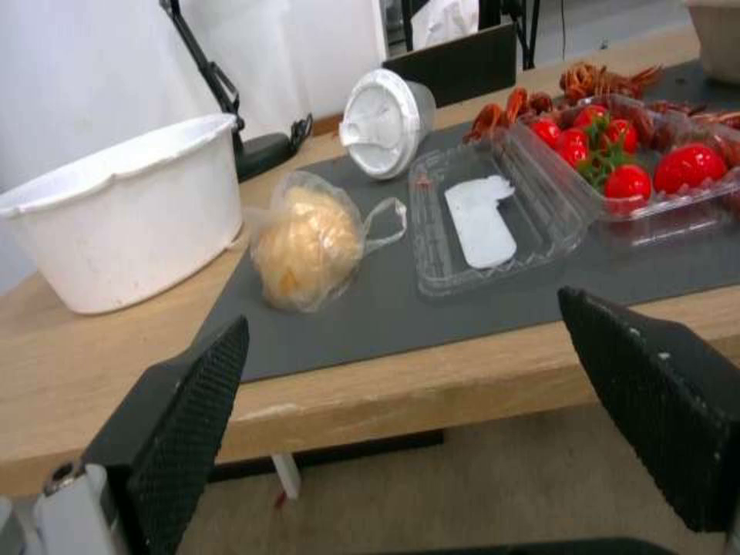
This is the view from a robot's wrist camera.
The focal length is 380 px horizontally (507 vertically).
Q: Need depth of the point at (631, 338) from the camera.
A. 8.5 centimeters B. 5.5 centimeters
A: A
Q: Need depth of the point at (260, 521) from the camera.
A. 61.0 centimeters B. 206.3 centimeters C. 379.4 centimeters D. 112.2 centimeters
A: D
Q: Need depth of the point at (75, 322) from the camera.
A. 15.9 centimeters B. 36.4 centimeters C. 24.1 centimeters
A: B
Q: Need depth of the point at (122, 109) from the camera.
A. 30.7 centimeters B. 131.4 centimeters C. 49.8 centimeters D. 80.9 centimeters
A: D
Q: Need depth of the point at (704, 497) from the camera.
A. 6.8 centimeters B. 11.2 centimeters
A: A
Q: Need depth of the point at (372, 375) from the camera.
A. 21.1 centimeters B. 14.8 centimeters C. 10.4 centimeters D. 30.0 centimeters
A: A
